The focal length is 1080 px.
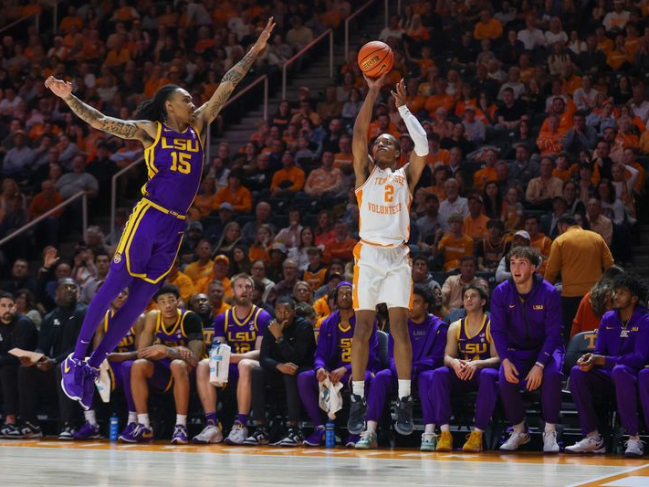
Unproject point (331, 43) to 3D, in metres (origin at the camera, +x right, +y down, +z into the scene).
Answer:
(0.12, -3.31, 17.84)

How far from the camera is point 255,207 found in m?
14.7

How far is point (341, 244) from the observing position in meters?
12.8

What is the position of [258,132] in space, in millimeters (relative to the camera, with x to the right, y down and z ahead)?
(-979, -1646, 16073)

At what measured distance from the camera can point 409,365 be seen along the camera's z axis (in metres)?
7.94

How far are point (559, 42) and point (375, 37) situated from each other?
3.95 m

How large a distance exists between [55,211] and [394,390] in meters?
7.40

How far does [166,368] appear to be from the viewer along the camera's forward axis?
1037 centimetres

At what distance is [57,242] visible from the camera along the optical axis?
15.2 m

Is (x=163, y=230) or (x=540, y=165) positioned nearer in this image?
(x=163, y=230)

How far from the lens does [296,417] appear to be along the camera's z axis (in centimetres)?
982

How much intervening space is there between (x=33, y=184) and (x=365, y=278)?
9707 mm

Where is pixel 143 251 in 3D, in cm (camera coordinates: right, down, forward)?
(-125, 6, 745)

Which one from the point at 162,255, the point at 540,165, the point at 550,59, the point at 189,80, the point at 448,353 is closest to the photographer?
the point at 162,255

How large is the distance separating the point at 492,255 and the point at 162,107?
16.6ft

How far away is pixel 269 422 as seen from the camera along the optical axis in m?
10.5

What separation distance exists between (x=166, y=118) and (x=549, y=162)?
6.04 m

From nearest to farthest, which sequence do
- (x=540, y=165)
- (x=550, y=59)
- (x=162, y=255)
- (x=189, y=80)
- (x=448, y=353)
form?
(x=162, y=255) < (x=448, y=353) < (x=540, y=165) < (x=550, y=59) < (x=189, y=80)

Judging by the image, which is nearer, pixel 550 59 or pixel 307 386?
pixel 307 386

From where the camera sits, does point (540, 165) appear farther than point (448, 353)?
Yes

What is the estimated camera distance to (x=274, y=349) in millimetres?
10060

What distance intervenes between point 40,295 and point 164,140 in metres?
6.11

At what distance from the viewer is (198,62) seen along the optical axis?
59.2 ft
